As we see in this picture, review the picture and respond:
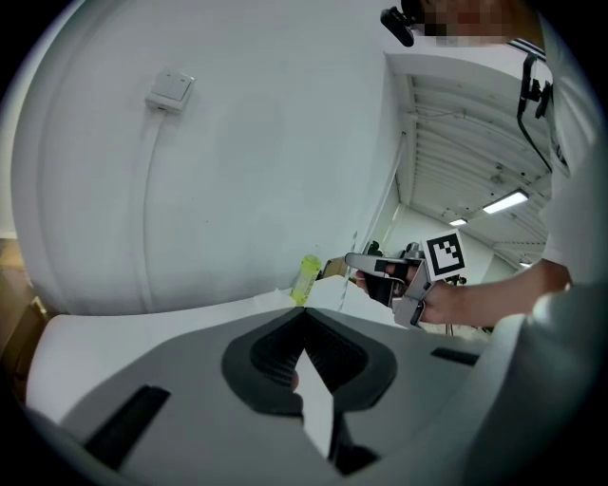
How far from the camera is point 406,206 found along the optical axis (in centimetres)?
439.0

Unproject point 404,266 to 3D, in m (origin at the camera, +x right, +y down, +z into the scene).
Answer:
(0.159, 0.039, 0.199)

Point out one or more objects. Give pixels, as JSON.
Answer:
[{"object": "straw", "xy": [352, 249]}]

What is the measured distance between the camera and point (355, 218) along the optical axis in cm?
120.0

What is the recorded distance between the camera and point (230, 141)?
30.5cm

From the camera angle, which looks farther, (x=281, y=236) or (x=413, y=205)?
(x=413, y=205)

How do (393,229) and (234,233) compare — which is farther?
(393,229)

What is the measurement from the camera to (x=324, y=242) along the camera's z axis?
3.116 feet

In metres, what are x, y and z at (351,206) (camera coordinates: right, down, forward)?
(0.364, -0.266, 1.033)

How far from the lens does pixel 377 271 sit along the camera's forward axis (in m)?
0.219

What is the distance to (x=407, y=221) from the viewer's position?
4.351 metres

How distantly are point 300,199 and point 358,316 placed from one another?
1.782 feet

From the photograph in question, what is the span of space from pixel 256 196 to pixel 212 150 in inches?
7.50

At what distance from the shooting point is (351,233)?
1.262 m

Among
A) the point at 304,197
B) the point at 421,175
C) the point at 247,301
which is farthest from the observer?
the point at 421,175

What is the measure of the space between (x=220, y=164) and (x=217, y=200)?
98 mm

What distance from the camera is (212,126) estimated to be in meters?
0.254

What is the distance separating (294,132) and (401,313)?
22.72 inches
